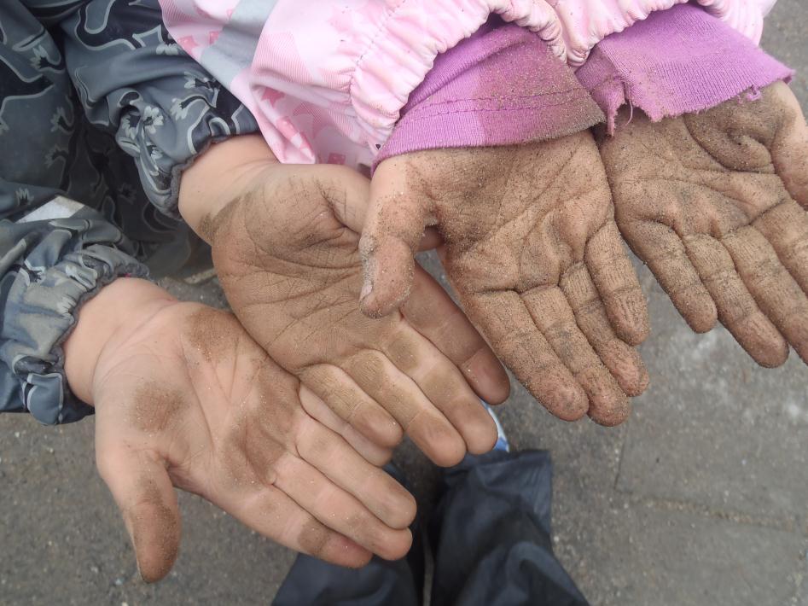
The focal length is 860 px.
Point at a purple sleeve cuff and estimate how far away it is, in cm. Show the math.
Position in the image: (492, 96)
Edge pixels: (397, 124), (576, 79)
Span in pixels = sqrt((576 - 397)^2 + (124 - 79)^2) = 185 px
Physical span ≈ 6.6 cm
Depth = focal length * physical span / span in pixels = 860 * 6.6 / 185 = 30.7 cm
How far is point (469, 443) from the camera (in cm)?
34.5
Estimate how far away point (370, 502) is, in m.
0.338
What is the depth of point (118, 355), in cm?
32.0
